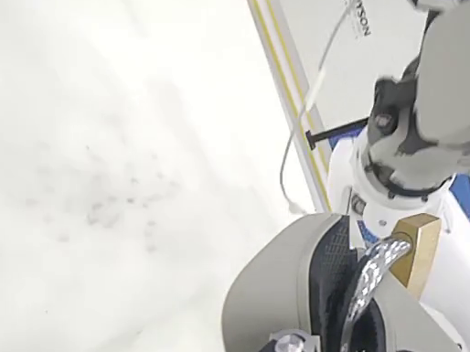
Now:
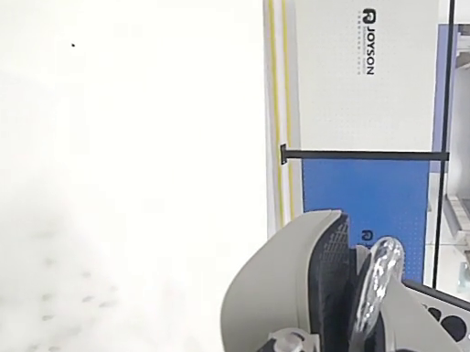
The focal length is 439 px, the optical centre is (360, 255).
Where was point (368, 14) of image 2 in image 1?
out of view
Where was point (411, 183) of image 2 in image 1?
hidden
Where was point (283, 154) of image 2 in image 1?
[309, 138]
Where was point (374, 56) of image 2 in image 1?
[366, 16]
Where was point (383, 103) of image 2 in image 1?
[389, 59]
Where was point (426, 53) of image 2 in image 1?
out of view
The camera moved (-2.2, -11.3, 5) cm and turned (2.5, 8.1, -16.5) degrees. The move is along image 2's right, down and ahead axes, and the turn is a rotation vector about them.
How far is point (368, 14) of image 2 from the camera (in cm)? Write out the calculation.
In image 1: out of view, so can't triangulate
Estimated depth: about 258.2 cm
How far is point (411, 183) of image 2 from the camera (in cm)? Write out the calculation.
In image 1: hidden, so can't triangulate
Estimated depth: about 296.5 cm
